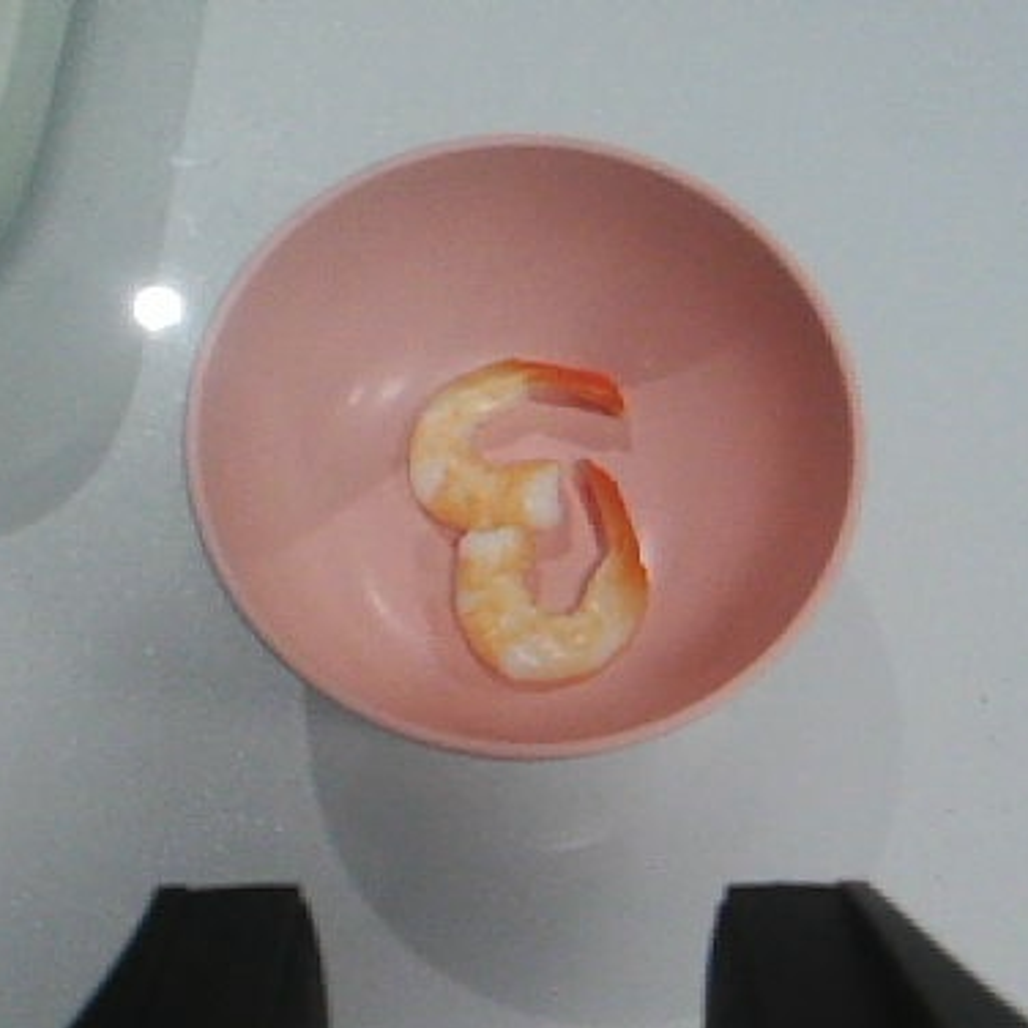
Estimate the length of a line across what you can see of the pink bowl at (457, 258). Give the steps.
True size ≈ 13.5 cm
Edges: (297, 671), (747, 221)
Size in the image = sqrt((747 - 297)^2 + (671 - 221)^2) = 636 px
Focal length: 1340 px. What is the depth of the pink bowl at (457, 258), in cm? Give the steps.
Distance = focal length * true size / size in the image = 1340 * 13.5 / 636 = 28.4 cm
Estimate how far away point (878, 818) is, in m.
0.307
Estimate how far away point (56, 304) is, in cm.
34.3
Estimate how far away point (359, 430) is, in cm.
31.4
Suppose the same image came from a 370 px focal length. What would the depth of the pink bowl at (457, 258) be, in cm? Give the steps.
Distance = focal length * true size / size in the image = 370 * 13.5 / 636 = 7.9 cm
